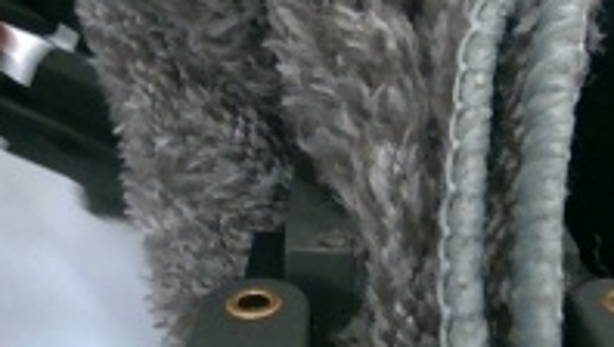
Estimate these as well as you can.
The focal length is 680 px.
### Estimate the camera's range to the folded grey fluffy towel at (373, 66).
Maybe 3.0 inches.

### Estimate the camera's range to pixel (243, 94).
Maybe 3.9 inches.

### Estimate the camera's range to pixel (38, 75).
Maybe 5.0 inches.

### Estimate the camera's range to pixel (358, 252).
Maybe 3.1 inches.

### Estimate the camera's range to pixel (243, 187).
Maybe 4.0 inches.

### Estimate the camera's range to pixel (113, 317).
Maybe 8.6 inches.

